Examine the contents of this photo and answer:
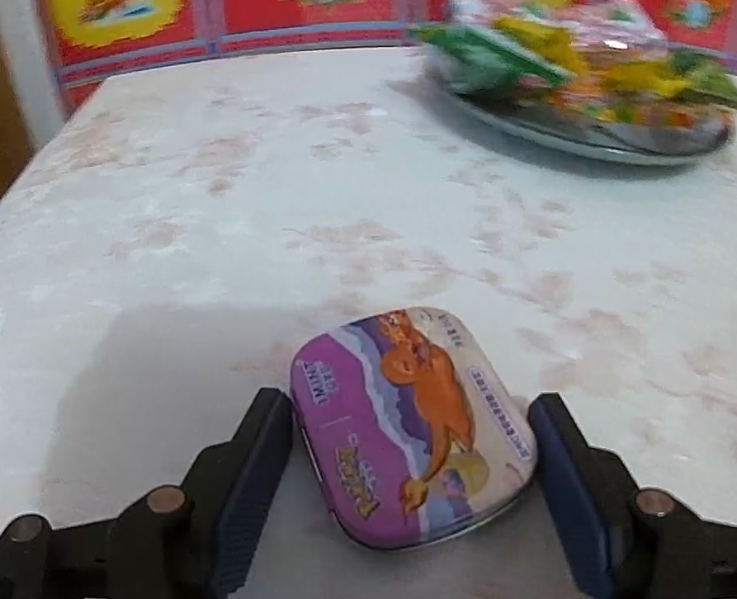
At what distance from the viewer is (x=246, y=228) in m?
0.184

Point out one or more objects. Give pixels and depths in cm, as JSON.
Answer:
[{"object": "counter", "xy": [261, 203], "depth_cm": 19.4}, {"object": "purple mint tin", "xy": [415, 425], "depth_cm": 10.7}]

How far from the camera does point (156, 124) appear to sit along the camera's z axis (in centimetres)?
25.3

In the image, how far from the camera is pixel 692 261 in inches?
6.40

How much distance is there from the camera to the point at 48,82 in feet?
1.090

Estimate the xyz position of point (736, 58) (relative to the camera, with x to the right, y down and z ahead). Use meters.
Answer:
(0.325, -0.211, 0.322)

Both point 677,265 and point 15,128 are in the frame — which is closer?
point 677,265

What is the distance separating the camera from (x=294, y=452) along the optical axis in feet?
0.398

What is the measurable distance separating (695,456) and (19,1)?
489mm

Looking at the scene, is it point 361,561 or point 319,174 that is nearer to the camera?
point 361,561

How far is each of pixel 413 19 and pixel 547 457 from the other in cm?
32.4

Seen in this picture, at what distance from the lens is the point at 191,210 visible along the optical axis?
19.4cm

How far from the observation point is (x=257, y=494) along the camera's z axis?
0.091 m

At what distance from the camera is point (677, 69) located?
0.208 metres

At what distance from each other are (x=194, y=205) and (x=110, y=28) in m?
0.237

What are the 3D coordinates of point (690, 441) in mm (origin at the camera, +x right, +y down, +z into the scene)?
(88, 41, 115)

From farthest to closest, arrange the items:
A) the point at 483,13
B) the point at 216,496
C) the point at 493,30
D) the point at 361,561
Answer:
the point at 483,13 > the point at 493,30 > the point at 361,561 > the point at 216,496

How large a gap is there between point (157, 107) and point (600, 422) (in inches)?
11.03
